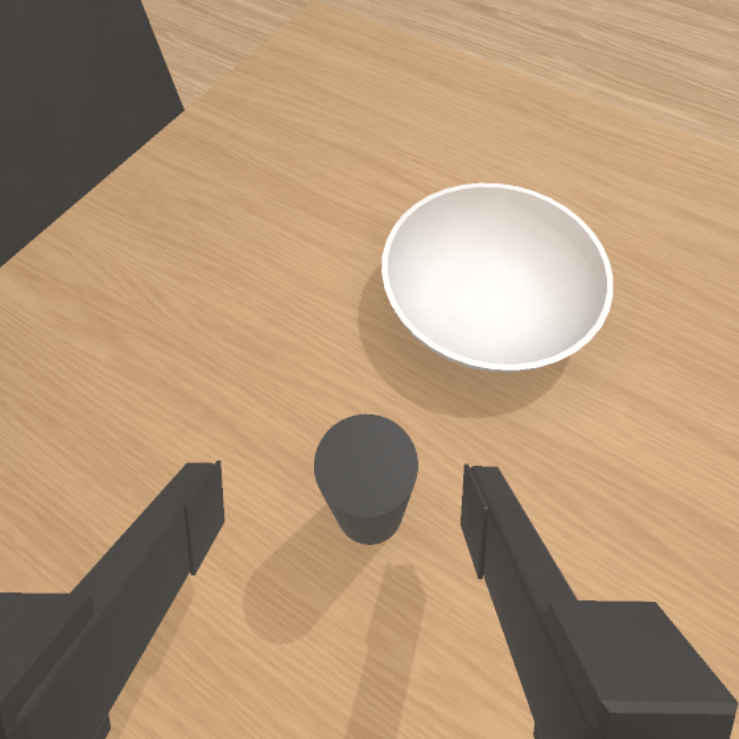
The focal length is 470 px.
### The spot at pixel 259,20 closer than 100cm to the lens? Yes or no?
No.

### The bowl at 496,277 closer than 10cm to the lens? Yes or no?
No.

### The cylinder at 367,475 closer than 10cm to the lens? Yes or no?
No.

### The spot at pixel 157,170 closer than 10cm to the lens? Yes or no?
No.

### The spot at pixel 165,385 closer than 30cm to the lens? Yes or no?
Yes.

